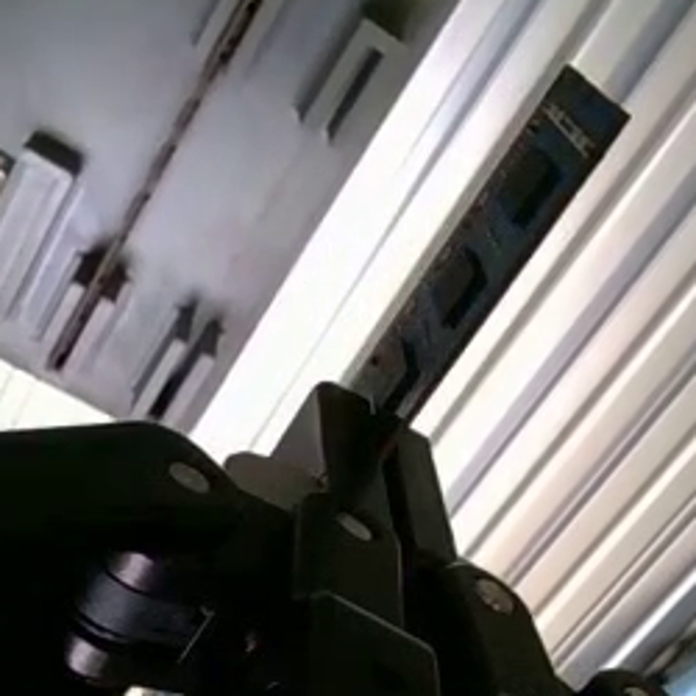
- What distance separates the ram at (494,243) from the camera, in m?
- The depth is 0.139 m.
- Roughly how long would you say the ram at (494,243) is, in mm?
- My estimate is 48 mm.
